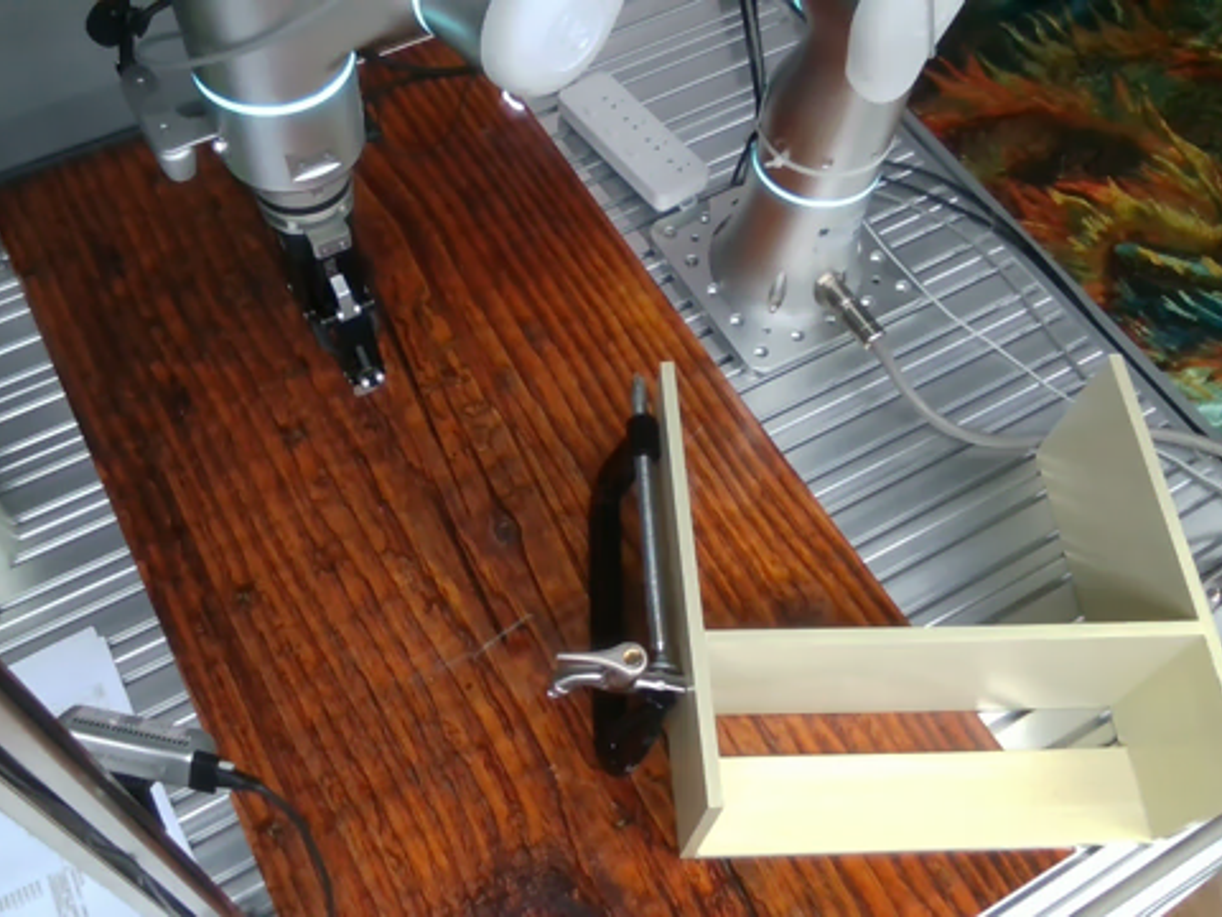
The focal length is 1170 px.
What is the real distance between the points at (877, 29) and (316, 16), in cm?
46.9
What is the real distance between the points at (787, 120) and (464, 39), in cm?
47.1
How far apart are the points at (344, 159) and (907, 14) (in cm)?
46.1
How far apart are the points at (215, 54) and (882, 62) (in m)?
0.55
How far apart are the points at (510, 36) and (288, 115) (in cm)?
15.9
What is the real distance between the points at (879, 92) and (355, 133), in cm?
47.6
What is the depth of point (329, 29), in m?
0.68
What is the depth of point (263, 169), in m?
0.75
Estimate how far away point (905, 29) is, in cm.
92.6
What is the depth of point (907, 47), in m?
0.95
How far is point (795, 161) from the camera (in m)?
1.07
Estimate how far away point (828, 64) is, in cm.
97.9
